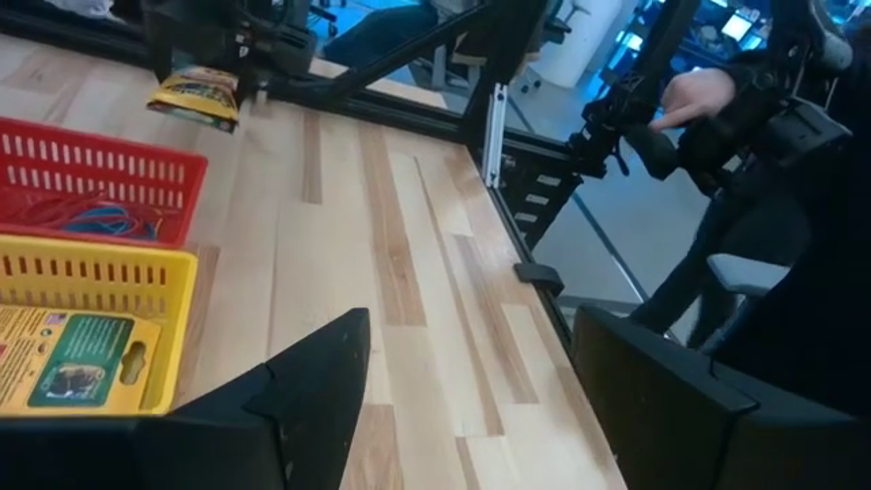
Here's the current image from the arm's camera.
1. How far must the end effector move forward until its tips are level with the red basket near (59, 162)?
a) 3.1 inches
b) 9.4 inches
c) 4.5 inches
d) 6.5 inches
b) 9.4 inches
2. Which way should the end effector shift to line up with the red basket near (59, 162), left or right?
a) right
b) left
b) left
